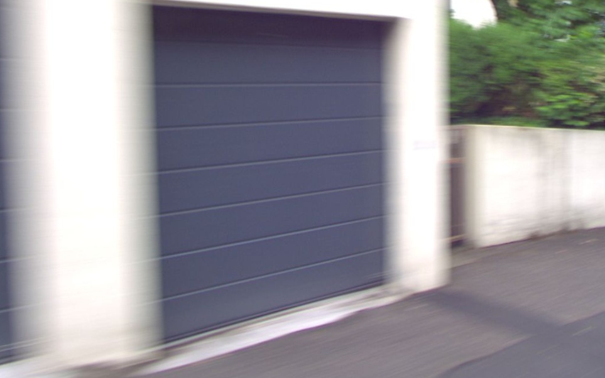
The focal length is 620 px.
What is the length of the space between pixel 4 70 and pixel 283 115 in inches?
76.6

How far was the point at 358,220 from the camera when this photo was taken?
529 centimetres

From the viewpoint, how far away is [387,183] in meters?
5.47

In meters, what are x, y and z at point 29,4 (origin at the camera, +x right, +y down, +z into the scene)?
(-1.49, -0.98, 3.45)

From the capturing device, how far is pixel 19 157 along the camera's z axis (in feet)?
12.0

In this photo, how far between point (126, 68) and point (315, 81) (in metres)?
1.59

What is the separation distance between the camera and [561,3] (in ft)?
28.8

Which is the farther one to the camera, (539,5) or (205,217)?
(539,5)

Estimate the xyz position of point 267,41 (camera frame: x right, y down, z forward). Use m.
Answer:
(-0.26, -1.06, 4.60)

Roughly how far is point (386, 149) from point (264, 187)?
1.26 meters

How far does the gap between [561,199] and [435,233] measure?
2.04 metres

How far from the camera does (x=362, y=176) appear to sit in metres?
5.26

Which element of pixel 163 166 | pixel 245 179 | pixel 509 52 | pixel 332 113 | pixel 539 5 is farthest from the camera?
pixel 539 5

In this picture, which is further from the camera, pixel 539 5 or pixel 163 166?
pixel 539 5

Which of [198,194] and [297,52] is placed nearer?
[198,194]

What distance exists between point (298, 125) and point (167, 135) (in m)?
1.07

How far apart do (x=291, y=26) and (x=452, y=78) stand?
443 cm

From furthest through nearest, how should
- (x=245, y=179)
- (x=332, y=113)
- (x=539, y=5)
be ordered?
(x=539, y=5) → (x=332, y=113) → (x=245, y=179)

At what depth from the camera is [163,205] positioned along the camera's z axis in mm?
4284

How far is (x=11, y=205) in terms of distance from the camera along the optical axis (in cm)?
368

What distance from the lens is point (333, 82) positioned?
16.4 ft

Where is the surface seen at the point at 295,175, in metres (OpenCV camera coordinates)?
(-0.05, -0.11, 4.88)

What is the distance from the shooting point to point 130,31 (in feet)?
12.9
